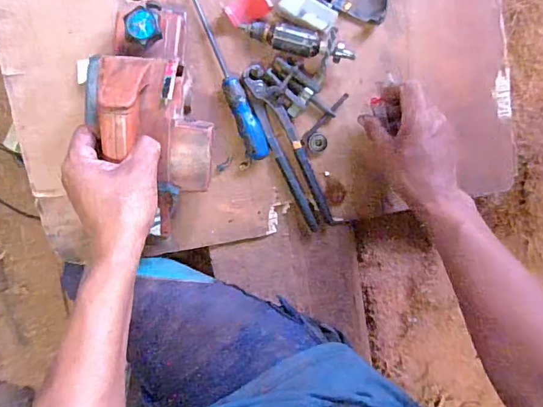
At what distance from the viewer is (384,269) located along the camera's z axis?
71.5 centimetres

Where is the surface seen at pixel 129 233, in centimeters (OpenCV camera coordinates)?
(-12.5, 2.7, 38.8)

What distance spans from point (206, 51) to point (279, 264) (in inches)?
11.64

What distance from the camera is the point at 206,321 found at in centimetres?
53.7

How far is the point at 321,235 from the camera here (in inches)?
24.34

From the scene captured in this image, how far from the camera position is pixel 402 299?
74.3cm

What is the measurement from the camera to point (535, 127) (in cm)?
67.7

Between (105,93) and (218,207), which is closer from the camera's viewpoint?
(105,93)

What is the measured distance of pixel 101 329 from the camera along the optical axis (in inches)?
14.33

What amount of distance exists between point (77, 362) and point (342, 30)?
471 millimetres

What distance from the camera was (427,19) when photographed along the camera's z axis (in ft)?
1.948

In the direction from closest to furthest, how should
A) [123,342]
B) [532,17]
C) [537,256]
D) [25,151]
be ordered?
[123,342]
[25,151]
[532,17]
[537,256]

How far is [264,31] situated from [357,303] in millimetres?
385

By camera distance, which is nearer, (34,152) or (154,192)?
(154,192)

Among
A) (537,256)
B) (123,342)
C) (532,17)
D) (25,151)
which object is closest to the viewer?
(123,342)

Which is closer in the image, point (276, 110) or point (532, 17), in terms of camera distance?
point (276, 110)

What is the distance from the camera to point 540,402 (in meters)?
0.410

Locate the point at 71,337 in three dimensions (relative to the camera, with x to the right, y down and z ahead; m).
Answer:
(-0.165, 0.111, 0.360)

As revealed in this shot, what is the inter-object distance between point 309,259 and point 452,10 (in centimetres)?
37.1

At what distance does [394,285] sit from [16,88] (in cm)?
61.0

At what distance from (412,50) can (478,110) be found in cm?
12.1

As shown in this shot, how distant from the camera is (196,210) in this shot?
0.589 meters

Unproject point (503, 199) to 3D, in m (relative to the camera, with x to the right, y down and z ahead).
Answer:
(0.354, -0.005, 0.716)
